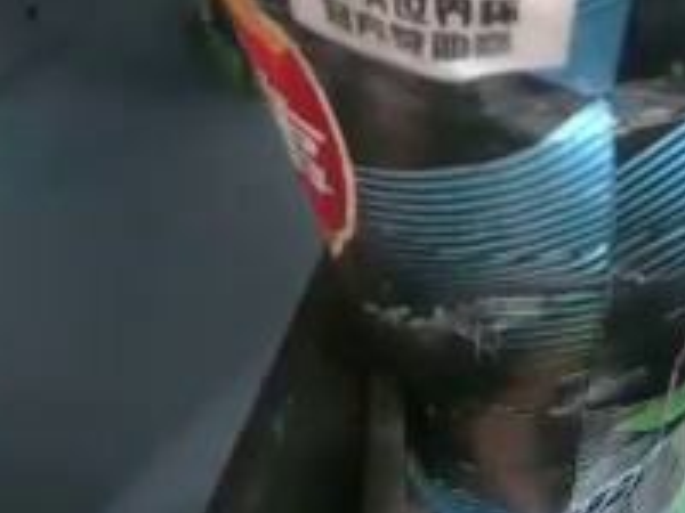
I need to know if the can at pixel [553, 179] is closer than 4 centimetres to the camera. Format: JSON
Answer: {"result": false}
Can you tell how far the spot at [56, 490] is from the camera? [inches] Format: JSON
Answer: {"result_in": 13.1}
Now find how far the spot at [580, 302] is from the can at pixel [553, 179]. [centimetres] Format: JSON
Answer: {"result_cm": 1.2}
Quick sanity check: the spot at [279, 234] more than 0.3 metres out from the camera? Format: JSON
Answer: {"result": true}
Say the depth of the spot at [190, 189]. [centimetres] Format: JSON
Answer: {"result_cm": 39.4}
